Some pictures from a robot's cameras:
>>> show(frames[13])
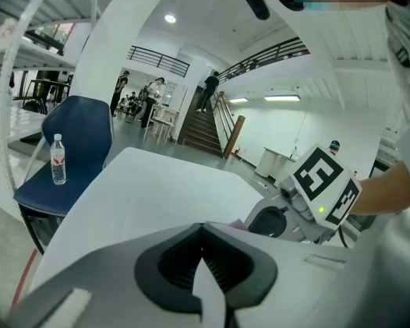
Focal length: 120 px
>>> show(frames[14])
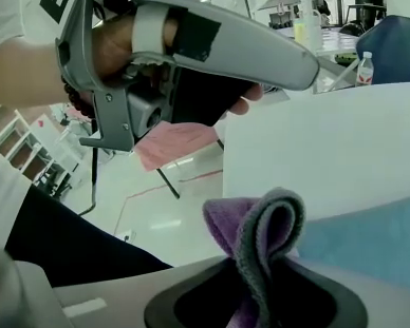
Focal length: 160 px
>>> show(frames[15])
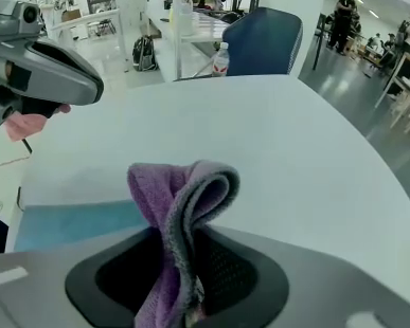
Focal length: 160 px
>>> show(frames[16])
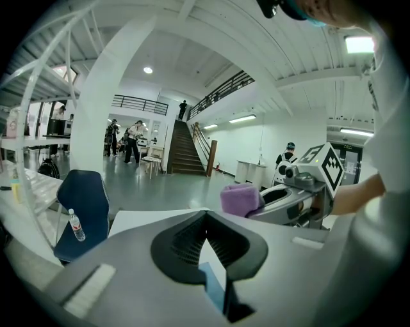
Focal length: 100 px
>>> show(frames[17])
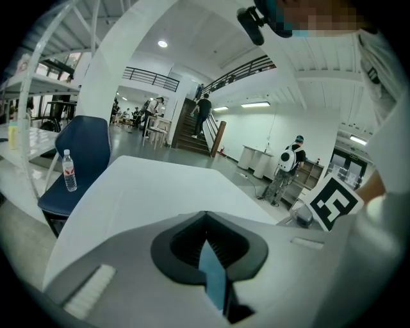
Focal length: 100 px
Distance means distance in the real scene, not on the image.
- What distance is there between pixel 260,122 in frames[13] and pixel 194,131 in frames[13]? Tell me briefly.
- Best guess: 2.10 m.
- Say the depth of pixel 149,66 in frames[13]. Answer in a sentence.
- The depth is 3.98 m.
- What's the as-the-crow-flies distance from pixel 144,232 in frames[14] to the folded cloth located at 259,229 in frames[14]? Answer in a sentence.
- That's roughly 1.35 m.
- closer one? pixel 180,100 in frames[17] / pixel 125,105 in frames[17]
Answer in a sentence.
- I'd say pixel 180,100 in frames[17].
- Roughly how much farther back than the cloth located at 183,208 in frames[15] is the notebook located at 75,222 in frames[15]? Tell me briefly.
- 0.03 m.
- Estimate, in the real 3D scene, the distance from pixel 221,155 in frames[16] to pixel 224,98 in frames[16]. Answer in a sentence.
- I get 2.20 m.
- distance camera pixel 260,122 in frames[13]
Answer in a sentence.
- I'd say 3.45 m.
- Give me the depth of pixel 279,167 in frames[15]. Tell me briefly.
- Roughly 0.21 m from the viewpoint.
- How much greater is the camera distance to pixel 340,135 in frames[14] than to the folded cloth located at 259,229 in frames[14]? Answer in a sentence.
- My estimate is 0.07 m.
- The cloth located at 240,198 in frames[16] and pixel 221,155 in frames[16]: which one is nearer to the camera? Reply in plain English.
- The cloth located at 240,198 in frames[16], by the look of it.
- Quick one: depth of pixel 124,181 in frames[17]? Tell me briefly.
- About 0.26 m from the camera.
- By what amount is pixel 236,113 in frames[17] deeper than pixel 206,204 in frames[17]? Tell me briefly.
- Close to 3.39 m.
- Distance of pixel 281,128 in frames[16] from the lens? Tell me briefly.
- Approximately 2.32 m.
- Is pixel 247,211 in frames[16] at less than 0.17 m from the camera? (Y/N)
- Y
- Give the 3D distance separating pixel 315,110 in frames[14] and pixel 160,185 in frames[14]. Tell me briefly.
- Approximately 1.42 m.
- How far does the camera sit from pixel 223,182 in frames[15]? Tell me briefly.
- Close to 0.11 m.
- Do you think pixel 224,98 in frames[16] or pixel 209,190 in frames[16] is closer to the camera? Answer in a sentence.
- Pixel 209,190 in frames[16] is in front.
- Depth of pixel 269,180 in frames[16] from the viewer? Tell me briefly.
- Roughly 2.49 m from the viewpoint.
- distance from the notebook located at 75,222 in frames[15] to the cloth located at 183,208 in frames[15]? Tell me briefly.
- Estimated: 0.13 m.
